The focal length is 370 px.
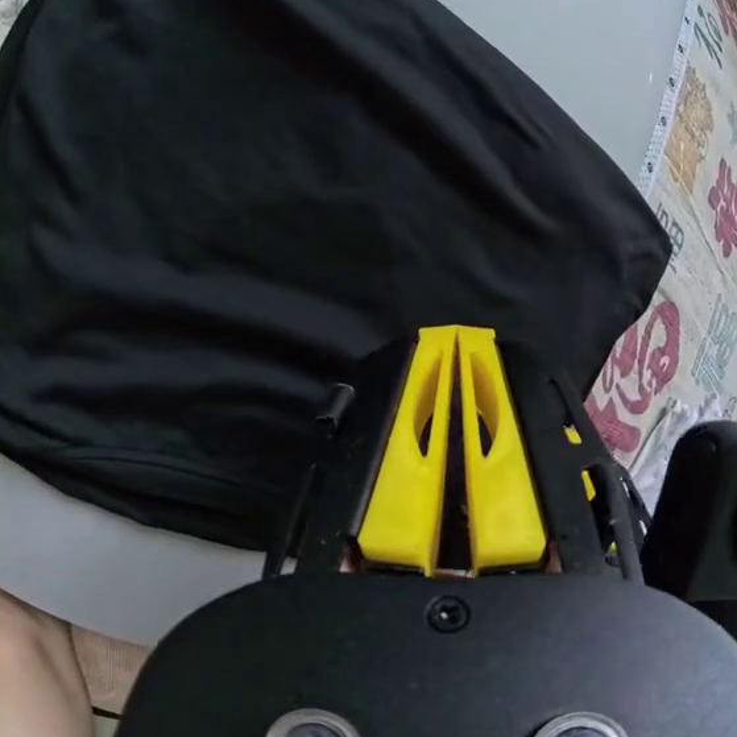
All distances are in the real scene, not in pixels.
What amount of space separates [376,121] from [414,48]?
0.223ft

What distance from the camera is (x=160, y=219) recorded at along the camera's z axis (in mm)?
225

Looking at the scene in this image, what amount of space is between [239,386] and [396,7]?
12.11 inches

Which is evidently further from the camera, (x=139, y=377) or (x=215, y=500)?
(x=215, y=500)

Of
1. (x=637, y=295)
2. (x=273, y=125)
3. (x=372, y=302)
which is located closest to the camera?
(x=273, y=125)

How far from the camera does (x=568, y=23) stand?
0.248 meters

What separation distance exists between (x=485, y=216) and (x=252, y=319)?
0.199m

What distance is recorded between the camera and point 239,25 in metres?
0.180

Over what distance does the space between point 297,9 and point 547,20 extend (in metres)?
0.274

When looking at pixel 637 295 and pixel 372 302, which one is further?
pixel 637 295

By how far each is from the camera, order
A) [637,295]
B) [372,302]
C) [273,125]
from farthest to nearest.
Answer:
[637,295] → [372,302] → [273,125]

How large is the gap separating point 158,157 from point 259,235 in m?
0.091

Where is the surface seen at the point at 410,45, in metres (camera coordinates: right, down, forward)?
(0.017, -0.234, 0.205)

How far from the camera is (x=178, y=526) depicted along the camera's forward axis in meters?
0.295

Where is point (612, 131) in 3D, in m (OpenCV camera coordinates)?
(0.271, -0.275, 0.305)

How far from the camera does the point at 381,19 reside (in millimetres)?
193

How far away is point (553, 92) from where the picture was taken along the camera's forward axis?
0.274m

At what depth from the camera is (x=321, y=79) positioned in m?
0.207

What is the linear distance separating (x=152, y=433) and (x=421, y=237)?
0.259m

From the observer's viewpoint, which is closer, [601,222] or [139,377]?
[139,377]

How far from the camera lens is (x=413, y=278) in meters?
0.284

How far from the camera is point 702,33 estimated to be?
0.291 metres

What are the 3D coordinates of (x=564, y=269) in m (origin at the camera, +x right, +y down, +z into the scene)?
(0.188, -0.094, 0.313)
